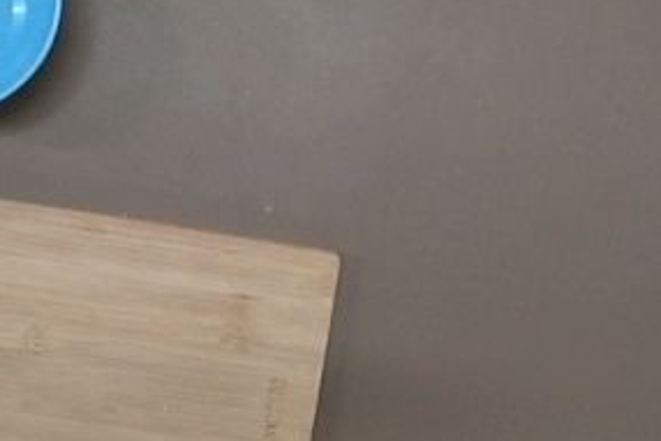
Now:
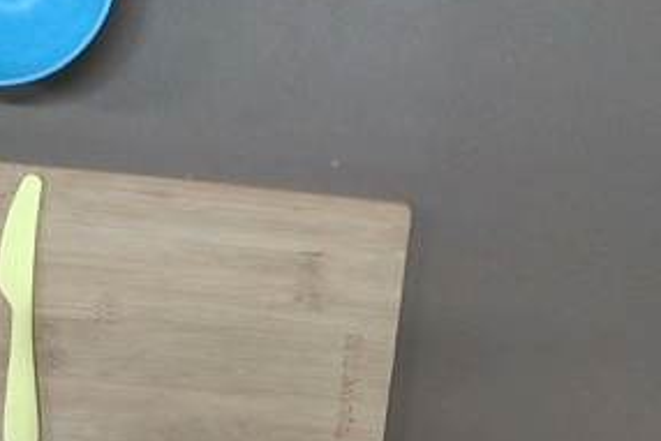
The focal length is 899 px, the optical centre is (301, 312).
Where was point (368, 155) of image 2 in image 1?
[301, 203]
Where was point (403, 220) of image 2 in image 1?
[331, 268]
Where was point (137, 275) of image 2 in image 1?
[66, 309]
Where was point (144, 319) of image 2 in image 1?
[70, 352]
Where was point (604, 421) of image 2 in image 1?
out of view
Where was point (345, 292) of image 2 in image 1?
[271, 335]
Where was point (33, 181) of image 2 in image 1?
out of view
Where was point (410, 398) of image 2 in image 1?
out of view
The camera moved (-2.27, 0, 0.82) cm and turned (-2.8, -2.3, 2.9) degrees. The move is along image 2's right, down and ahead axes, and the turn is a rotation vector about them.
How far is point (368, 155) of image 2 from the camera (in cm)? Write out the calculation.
In image 1: (301, 203)
Lens distortion: small
With the camera's turn undone = (301, 203) rotated by (2.8, 2.3, -2.9) degrees = (331, 157)
Disparity in x = 331 - 368 = -37 px
Pixels from centre = 331 - 301 = 30 px
Depth = (focal length × move right - pixels from centre × move ahead) / disparity = (899 × (-2.27) - 30 × 0.82) / (-37) = (-2040.73 - 24.6) / (-37) = -2065.33 / (-37) = 55.8 cm
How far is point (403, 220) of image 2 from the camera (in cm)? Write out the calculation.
In image 1: (331, 268)
Lens distortion: small
With the camera's turn undone = (331, 268) rotated by (2.8, 2.3, -2.9) degrees = (364, 221)
Disparity in x = 364 - 403 = -39 px
Pixels from centre = 364 - 301 = 63 px
Depth = (focal length × move right - pixels from centre × move ahead) / disparity = (899 × (-2.27) - 63 × 0.82) / (-39) = (-2040.73 - 51.66) / (-39) = -2092.39 / (-39) = 53.7 cm
